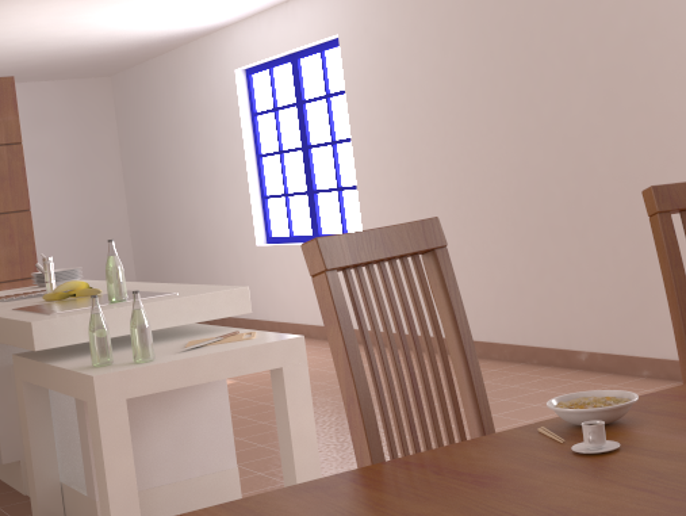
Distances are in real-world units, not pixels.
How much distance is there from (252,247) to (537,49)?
4.01 meters

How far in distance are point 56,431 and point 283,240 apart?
5070 millimetres

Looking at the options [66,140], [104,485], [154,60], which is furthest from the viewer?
[66,140]

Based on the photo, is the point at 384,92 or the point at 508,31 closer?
the point at 508,31

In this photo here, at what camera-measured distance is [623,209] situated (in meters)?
5.97

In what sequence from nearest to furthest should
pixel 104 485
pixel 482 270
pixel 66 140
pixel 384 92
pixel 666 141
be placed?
pixel 104 485 → pixel 666 141 → pixel 482 270 → pixel 384 92 → pixel 66 140

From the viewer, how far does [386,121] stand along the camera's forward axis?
775cm

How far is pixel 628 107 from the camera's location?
5831 mm

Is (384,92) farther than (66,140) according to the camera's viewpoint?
No

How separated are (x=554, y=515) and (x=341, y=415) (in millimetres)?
4609

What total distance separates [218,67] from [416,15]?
2.99m

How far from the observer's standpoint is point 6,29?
8372 millimetres

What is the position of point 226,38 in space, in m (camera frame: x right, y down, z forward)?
(-0.95, -1.78, 9.68)

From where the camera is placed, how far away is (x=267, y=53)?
29.8 feet

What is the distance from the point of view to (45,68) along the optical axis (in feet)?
35.7

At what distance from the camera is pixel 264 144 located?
9755mm

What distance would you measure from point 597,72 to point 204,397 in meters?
2.78

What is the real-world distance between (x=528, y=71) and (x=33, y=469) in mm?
3411

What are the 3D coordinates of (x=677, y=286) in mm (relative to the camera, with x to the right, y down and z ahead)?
(653, 55, 2362)

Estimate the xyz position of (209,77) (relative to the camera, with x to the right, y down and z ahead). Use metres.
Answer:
(-1.13, -1.52, 10.09)

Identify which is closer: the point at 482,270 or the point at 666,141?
the point at 666,141

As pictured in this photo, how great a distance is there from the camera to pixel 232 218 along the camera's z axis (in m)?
10.1

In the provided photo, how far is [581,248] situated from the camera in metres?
6.28
